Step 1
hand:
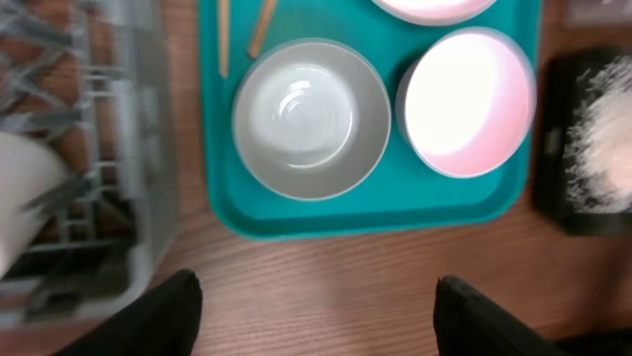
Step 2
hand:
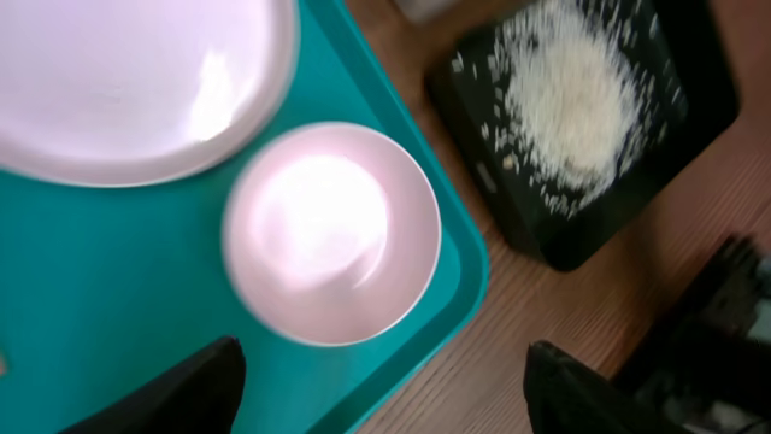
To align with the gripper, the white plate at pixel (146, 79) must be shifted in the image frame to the right.
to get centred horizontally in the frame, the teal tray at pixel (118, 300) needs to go right.
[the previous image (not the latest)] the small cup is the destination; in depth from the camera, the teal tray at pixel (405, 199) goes closer
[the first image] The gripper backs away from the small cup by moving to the right.
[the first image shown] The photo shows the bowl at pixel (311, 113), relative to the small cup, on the right.
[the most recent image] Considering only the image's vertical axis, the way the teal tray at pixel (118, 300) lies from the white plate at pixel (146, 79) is down.
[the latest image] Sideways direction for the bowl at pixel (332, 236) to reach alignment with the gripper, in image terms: right.
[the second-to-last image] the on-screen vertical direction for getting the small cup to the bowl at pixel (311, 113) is up
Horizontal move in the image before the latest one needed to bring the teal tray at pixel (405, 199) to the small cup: left.
